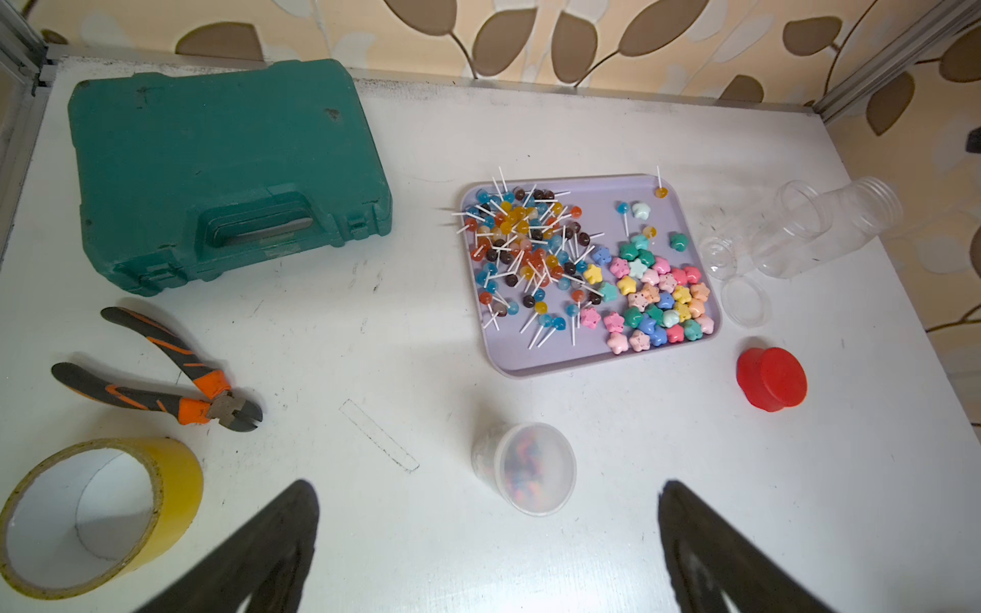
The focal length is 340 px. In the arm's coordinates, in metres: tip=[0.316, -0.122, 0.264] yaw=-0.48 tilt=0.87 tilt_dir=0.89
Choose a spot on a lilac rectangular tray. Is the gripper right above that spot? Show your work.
Lilac rectangular tray: at (530, 366)
Where the gripper would land: (427, 466)
Error right in the image ≈ 0.102 m
Error up in the image ≈ 0.092 m
Image right, in the arm's axes = (cos(yaw), sin(yaw)) = (cos(-0.48), sin(-0.48)) = (0.887, -0.462)
Image up, in the arm's axes = (-sin(yaw), cos(yaw)) = (0.462, 0.887)
Move = error right × image right + error up × image up = 0.102 × (0.887, -0.462) + 0.092 × (0.462, 0.887) = (0.133, 0.034) m
Target = tip + move = (0.316, -0.122) + (0.133, 0.034) = (0.449, -0.088) m
Distance to move = √(0.133² + 0.034²) = 0.137 m
Lined up (within 0.02 m)? 0.137 ≥ 0.02, so no
